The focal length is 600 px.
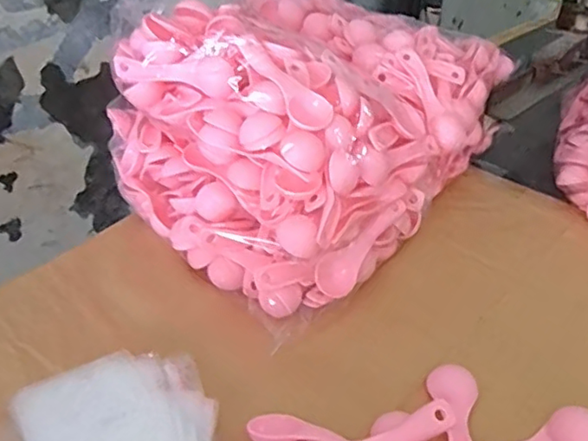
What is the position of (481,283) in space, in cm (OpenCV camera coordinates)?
(16.4, 5.5, 51.5)

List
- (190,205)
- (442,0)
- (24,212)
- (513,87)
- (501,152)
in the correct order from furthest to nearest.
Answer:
(442,0) > (24,212) > (501,152) > (513,87) > (190,205)

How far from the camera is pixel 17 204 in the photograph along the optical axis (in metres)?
1.048

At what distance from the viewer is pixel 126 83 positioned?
0.546 m

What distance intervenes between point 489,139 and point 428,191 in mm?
141

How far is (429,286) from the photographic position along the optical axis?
1.669 feet

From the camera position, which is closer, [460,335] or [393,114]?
[460,335]

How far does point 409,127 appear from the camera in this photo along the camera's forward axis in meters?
0.535

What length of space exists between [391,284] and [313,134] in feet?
0.475

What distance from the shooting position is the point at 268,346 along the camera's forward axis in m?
0.465

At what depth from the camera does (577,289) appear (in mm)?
512

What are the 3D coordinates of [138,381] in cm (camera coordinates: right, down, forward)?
(-10.3, 10.9, 41.1)

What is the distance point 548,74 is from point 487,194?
0.184 m

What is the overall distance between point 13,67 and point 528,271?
83.6 centimetres

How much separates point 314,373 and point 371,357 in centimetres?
4.6

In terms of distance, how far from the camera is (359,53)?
609mm

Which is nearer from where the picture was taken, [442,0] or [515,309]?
[515,309]

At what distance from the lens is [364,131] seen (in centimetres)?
48.8

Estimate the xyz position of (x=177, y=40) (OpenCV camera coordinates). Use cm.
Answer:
(-9.8, -15.3, 51.6)

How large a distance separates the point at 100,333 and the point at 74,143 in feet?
2.190

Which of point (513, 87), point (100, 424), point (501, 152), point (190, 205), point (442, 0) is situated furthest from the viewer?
point (442, 0)

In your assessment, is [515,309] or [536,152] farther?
[536,152]

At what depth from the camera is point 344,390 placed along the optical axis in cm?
44.2
